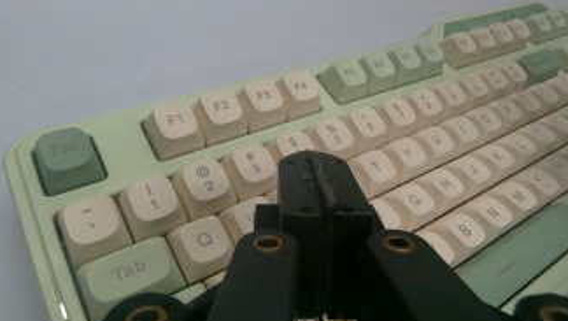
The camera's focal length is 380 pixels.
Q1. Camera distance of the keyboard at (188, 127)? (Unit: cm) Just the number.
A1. 13.8

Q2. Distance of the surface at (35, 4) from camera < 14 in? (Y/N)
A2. Y

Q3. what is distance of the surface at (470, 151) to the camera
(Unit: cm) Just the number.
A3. 18.1

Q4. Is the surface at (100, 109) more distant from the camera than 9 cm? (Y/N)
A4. Y

